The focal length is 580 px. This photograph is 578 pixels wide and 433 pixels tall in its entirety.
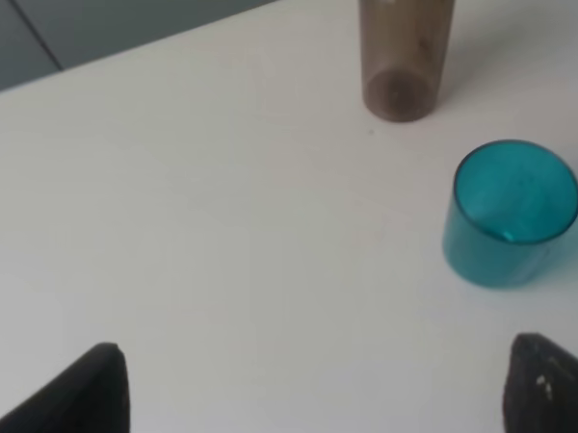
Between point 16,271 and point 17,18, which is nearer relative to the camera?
point 16,271

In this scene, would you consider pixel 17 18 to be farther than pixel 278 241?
Yes

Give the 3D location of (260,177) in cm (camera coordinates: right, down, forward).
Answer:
(-2.3, -3.1, 46.9)

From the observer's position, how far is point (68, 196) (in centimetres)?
47.7

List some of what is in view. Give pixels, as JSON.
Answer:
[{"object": "teal cup", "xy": [510, 213]}]

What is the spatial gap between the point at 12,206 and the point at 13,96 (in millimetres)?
117

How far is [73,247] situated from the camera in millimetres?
455

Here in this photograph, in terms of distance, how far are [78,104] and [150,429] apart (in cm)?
29.1

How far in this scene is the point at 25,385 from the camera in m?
0.408

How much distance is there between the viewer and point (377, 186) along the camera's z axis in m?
0.457

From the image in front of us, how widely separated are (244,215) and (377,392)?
0.164 meters

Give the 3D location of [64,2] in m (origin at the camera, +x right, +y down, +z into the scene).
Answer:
(-0.230, -0.219, 0.603)

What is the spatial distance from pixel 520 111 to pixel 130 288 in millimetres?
337

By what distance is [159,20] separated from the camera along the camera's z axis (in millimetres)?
652

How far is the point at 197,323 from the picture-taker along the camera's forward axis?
418mm

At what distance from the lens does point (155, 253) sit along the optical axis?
0.446 meters

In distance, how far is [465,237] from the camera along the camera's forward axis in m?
0.366
